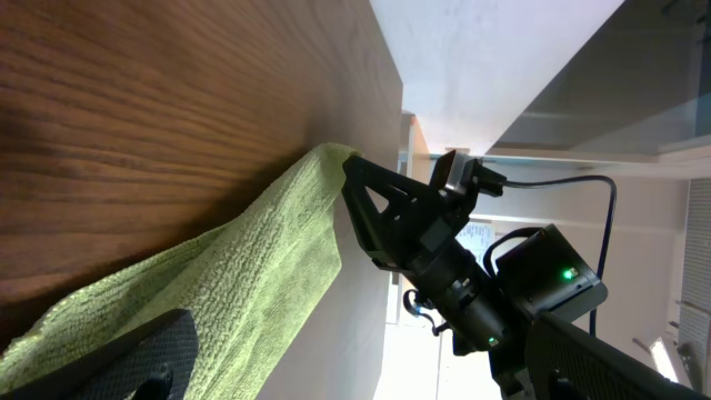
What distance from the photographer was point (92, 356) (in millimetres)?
67

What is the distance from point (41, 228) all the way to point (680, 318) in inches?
143.27

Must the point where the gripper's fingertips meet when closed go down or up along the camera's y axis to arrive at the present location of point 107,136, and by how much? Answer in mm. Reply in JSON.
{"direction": "up", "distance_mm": 58}

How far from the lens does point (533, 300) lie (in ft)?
0.938

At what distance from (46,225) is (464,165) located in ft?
0.960

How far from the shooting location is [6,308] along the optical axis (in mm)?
107

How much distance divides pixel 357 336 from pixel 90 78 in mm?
594

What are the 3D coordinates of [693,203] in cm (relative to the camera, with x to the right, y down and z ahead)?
(249.7, 2.3, 265.8)

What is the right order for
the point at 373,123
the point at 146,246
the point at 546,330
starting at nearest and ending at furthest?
the point at 546,330, the point at 146,246, the point at 373,123

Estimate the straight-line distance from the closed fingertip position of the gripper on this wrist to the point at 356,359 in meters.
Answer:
0.617

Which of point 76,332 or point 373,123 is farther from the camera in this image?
point 373,123

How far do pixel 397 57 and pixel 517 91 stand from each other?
375 millimetres

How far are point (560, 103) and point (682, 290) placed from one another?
5.517ft

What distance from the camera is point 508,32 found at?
63.9 centimetres

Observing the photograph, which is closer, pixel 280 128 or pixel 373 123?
pixel 280 128

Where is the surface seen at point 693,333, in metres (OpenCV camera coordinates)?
(2.360, 0.937, 2.517)

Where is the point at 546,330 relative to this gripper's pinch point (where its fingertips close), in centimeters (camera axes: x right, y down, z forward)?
(4.6, -0.3, -1.0)

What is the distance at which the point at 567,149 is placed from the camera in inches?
108.21

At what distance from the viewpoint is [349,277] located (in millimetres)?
546

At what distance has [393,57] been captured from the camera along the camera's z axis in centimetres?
81.9

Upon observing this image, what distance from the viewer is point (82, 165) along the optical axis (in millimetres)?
126

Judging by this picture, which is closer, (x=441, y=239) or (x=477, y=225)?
(x=441, y=239)

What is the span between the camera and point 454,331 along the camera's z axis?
319mm

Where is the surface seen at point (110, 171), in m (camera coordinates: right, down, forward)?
(-0.095, -0.011, 0.137)

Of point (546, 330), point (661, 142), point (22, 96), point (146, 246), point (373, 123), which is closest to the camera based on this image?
point (546, 330)

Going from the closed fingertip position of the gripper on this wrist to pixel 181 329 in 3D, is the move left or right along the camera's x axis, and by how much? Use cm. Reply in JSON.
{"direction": "left", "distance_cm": 4.3}

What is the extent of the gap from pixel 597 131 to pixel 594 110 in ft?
0.599
